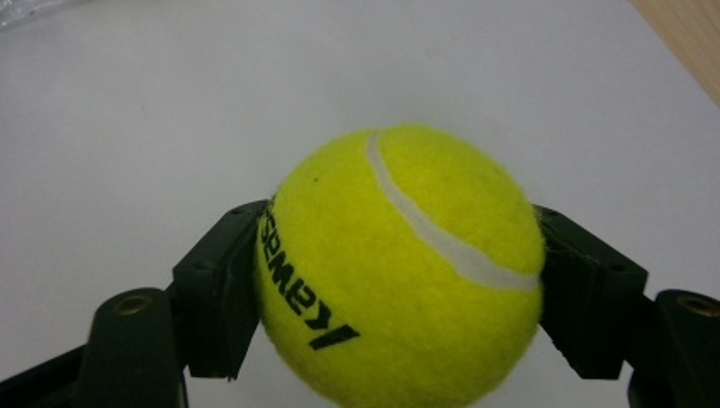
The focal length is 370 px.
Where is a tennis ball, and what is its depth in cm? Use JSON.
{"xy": [401, 254], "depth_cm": 6.3}
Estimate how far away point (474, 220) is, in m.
0.066
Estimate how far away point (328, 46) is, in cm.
21.1
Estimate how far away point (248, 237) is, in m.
0.081
